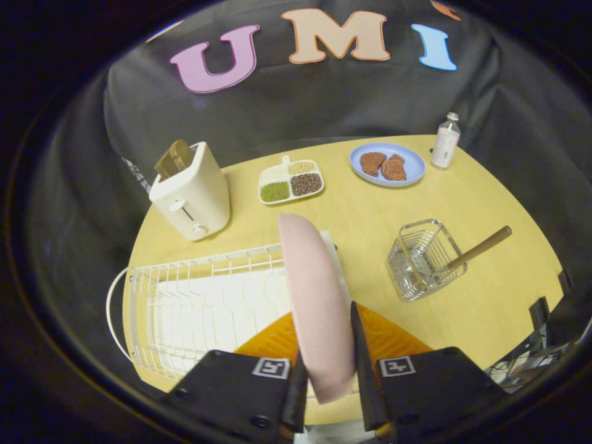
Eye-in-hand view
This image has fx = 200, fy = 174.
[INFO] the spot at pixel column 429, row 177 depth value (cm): 44.8
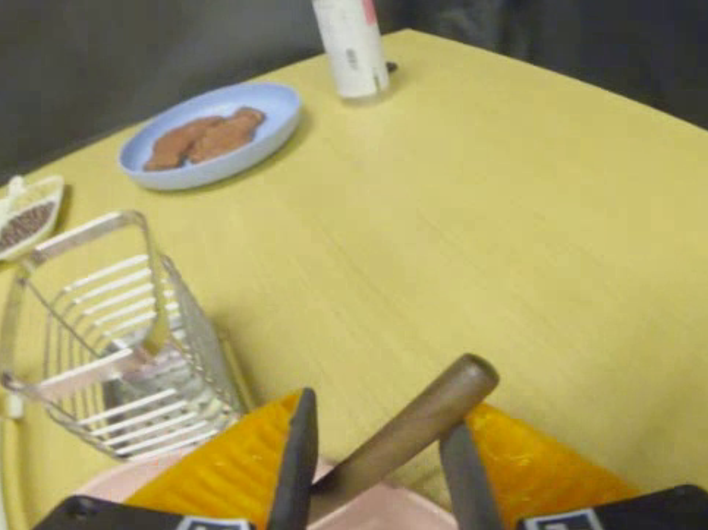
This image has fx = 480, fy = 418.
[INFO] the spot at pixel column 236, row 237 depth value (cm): 35.2
